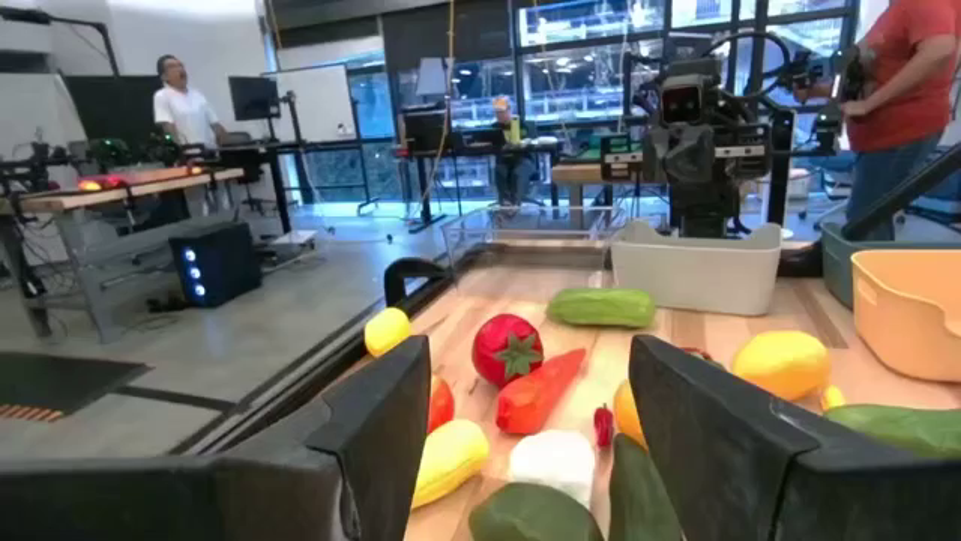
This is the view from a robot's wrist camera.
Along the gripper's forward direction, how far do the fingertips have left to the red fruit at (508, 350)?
0.285m
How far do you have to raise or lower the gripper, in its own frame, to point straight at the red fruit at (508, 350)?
0.153m down
